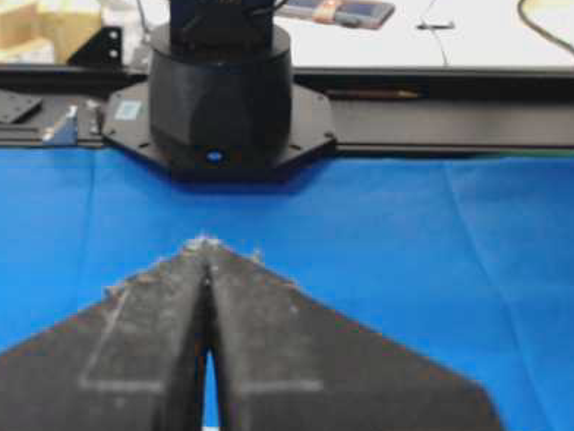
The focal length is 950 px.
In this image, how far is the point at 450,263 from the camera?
67.9cm

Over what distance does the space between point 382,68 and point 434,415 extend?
2.967ft

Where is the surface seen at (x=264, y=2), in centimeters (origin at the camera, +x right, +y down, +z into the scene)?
(-1.7, -16.2, 72.6)

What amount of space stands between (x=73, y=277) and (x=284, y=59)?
0.823 feet

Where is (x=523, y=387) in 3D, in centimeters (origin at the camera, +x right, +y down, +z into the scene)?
(13.9, 10.2, 57.2)

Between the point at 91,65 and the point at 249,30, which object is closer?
the point at 249,30

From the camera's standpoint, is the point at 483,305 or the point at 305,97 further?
the point at 305,97

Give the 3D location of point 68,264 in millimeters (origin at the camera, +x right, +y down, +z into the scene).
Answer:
(-152, 34, 654)

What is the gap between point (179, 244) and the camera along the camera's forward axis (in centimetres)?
68.3

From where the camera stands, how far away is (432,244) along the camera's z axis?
0.700 m

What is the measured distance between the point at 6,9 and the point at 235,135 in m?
1.173

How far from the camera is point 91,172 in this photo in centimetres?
76.6

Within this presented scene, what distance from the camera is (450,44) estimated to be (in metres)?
1.116

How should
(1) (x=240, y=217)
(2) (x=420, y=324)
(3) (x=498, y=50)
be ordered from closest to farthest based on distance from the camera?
1. (2) (x=420, y=324)
2. (1) (x=240, y=217)
3. (3) (x=498, y=50)

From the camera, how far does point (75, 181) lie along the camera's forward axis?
0.753 metres

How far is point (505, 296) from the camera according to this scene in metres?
0.649

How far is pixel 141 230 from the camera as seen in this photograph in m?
0.694

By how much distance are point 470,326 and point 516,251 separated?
10.0 centimetres

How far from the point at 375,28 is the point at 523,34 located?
6.84 inches

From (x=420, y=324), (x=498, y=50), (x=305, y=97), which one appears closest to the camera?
(x=420, y=324)

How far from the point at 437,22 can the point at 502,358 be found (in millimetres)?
673

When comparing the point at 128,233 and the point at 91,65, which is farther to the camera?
the point at 91,65

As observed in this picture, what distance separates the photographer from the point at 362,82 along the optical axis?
943mm
